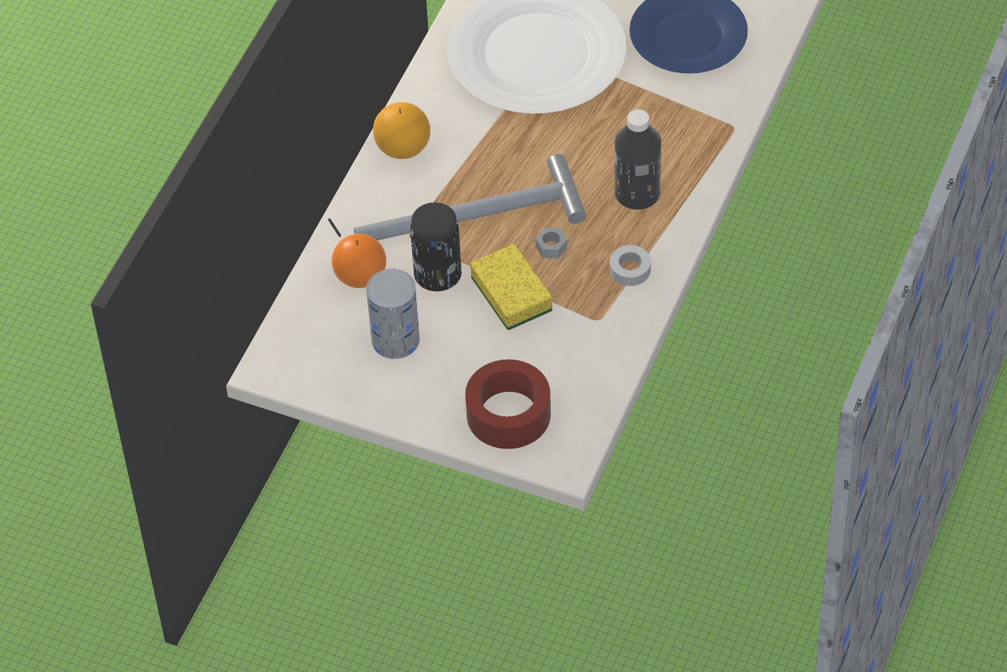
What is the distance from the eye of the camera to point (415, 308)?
4.126 meters

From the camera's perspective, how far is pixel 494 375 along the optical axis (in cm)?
410.5

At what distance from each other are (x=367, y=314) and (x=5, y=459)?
3.401ft

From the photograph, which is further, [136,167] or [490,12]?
[136,167]

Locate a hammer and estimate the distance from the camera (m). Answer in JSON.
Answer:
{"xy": [500, 203], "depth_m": 4.312}

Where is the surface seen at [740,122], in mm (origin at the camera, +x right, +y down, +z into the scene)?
(342, -308, 4423)

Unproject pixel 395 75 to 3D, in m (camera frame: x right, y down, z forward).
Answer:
(-0.176, -0.425, 4.999)

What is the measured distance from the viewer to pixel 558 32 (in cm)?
453.3

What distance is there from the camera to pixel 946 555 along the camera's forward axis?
4.855 meters

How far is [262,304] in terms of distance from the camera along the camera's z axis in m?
4.711

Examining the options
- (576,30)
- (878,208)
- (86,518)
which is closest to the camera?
(576,30)

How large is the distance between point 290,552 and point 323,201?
56.1cm

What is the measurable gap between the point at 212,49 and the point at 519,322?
1553 mm

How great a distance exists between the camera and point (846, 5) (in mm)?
5584

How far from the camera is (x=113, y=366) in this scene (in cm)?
422.0

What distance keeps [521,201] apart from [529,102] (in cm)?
19.3

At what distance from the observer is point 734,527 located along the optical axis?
489.9cm

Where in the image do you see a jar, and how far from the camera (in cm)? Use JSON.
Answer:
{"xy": [436, 247], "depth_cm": 416.6}

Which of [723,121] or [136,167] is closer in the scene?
[723,121]
